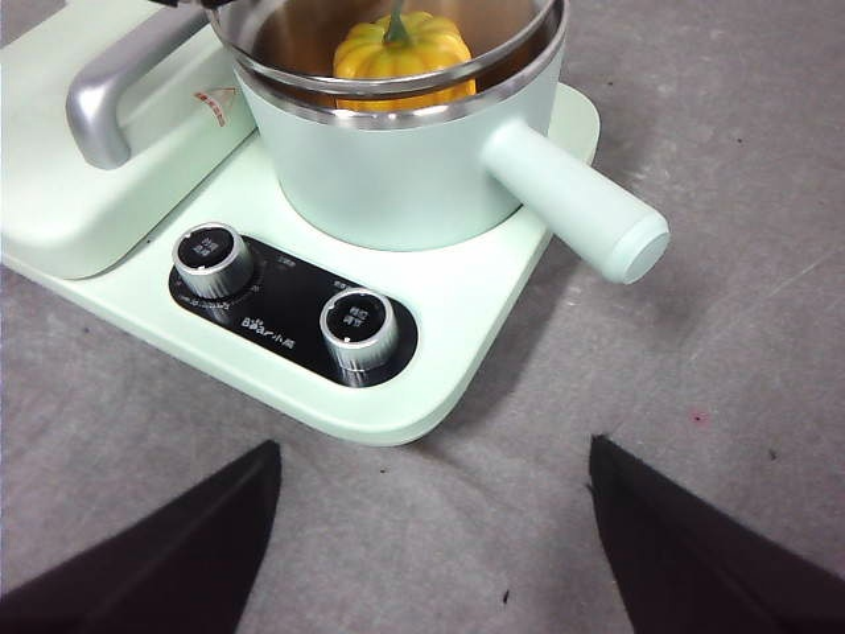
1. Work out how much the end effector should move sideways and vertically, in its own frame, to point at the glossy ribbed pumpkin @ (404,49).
left by 15 millimeters, then up by 88 millimeters
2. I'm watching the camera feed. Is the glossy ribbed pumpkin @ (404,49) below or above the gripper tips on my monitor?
above
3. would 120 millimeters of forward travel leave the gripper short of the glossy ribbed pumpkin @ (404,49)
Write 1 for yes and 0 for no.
1
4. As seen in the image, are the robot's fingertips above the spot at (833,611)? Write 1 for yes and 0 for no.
1
